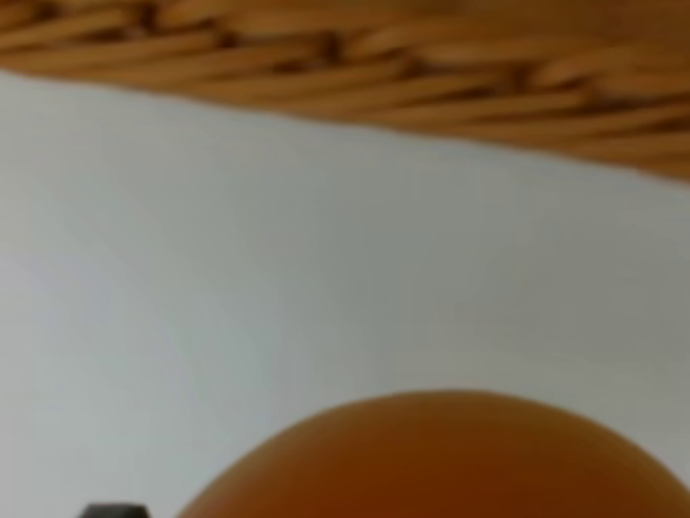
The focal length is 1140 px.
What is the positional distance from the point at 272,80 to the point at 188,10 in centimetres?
1.4

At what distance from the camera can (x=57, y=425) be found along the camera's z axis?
0.215 m

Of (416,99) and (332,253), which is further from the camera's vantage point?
(332,253)

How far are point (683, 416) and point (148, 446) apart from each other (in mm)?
100

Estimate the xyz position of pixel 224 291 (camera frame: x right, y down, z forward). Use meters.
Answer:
(-0.023, 0.006, 0.215)

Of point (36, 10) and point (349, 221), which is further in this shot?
point (349, 221)

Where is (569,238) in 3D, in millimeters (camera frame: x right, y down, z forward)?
(42, -4, 214)

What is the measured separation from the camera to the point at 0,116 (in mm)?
217

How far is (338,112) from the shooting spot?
5.86 inches

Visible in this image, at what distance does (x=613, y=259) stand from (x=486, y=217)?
0.083 ft

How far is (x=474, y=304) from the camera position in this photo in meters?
0.214

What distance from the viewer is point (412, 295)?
214 millimetres

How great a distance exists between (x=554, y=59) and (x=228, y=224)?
86 millimetres

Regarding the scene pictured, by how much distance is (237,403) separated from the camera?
0.704 ft

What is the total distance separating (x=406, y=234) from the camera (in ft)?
0.704

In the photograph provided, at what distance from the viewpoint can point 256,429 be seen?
0.704 feet

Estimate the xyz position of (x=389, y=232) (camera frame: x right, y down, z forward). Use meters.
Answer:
(0.008, -0.005, 0.215)

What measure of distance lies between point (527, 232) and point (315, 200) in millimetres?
40

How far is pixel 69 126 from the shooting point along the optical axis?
217 mm

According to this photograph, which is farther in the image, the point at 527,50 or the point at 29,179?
the point at 29,179
